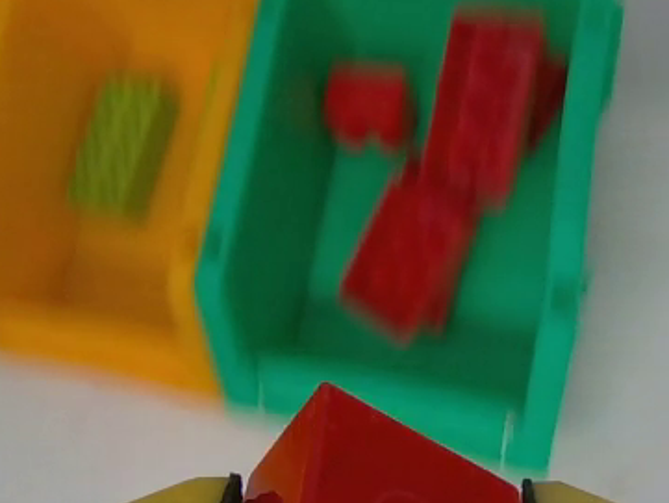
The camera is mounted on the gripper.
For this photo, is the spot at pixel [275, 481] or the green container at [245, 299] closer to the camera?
The spot at pixel [275, 481], I think.
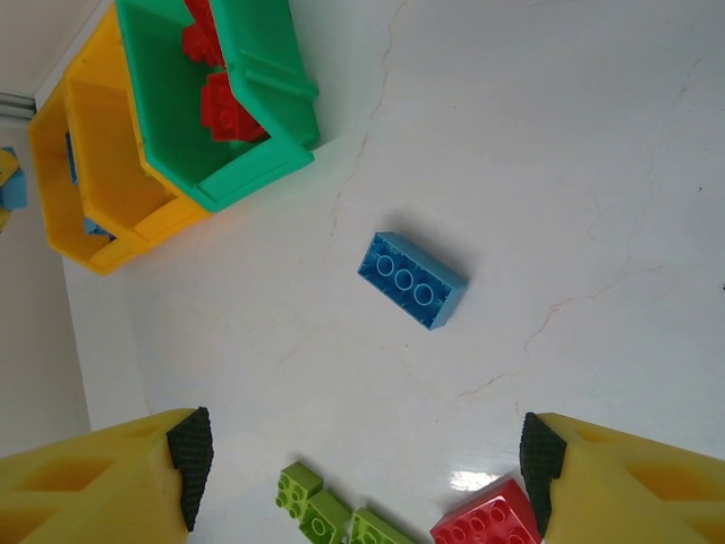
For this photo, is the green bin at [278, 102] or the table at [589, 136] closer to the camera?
The table, I think.
